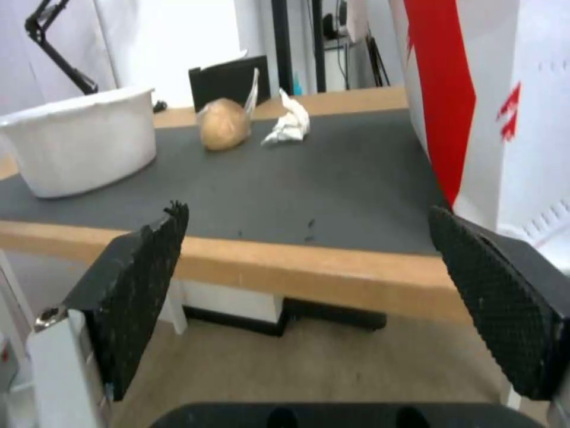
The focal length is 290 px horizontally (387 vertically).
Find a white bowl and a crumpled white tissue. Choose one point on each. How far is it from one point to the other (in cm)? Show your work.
White bowl: pixel (82, 145), depth ≈ 41.0 cm
Crumpled white tissue: pixel (290, 125), depth ≈ 49.0 cm
Gap in the image plane ≈ 30.1 cm
Depth gap = 49.0 - 41.0 = 8.0 cm
Total distance = √(gap in the image plane² + depth gap²) = √(30.1² + 8.0²) = 31.1 cm
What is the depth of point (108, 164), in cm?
43.6
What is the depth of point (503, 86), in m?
0.163
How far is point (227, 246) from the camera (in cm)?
26.8
